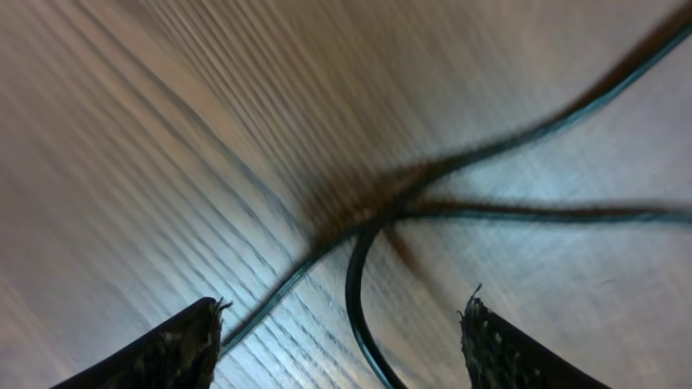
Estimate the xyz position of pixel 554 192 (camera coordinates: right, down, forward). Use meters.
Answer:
(0.071, -0.001, 0.120)

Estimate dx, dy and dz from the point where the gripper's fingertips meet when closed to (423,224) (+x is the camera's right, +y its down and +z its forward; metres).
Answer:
(0.028, -0.023, 0.031)

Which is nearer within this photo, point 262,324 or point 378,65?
point 378,65

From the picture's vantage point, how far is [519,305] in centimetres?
12.8

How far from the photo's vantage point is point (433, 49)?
116mm

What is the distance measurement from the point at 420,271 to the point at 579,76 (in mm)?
84

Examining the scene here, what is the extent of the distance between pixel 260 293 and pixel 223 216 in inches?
1.31

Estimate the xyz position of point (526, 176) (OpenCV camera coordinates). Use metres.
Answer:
(0.061, -0.006, 0.120)

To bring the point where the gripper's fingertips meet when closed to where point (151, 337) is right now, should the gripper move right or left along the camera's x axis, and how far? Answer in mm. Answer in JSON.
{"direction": "left", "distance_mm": 38}

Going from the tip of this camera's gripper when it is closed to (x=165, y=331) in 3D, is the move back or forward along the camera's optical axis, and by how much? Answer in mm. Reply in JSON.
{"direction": "back", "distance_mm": 24}

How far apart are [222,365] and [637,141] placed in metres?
0.175

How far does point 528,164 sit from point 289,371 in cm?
12.1

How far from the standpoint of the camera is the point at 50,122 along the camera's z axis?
0.136 metres

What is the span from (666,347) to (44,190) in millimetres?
244

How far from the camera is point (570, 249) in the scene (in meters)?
0.122

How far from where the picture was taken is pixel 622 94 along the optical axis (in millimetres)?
112

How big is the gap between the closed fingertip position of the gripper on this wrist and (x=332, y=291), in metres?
0.040

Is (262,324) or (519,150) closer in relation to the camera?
(519,150)

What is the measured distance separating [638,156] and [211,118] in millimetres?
148

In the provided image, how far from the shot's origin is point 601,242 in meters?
0.121

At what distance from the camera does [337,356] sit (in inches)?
5.48

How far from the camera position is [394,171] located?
0.124 m

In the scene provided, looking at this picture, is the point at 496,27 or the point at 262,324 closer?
the point at 496,27

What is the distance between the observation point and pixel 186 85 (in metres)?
0.128

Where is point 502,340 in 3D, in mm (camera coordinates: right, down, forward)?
(33, 31, 74)
